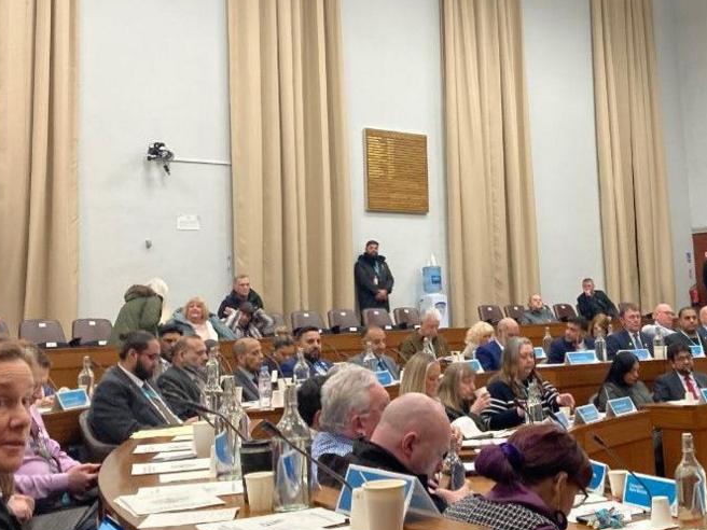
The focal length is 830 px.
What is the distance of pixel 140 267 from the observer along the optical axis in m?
8.85

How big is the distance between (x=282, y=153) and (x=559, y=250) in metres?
4.71

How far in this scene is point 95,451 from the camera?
3.96m

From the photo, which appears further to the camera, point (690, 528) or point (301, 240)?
point (301, 240)

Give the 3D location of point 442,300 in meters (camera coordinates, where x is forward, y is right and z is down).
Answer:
(10.46, 1.13, 0.44)

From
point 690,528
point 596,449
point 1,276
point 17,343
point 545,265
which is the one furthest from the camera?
point 545,265

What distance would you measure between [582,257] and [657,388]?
23.1ft

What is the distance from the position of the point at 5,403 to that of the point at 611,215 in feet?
39.9

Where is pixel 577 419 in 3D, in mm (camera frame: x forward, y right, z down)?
(4235, 1166, 807)

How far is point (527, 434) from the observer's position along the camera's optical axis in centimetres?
193

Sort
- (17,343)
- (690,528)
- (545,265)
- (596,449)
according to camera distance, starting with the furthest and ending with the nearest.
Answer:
1. (545,265)
2. (596,449)
3. (690,528)
4. (17,343)

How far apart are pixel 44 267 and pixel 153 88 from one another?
2.21 meters

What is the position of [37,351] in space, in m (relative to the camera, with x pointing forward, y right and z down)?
(3.77, -1.37, 0.38)

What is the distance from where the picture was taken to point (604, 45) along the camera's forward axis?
42.5 ft

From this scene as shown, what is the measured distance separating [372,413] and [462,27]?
31.3 ft

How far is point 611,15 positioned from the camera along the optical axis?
13.1 metres

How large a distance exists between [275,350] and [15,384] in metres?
5.44

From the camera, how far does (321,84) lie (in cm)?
996

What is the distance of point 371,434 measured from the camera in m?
2.57

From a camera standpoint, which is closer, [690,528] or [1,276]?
[690,528]

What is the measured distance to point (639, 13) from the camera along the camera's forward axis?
13434 millimetres

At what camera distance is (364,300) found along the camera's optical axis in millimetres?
9888

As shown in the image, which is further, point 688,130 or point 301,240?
point 688,130
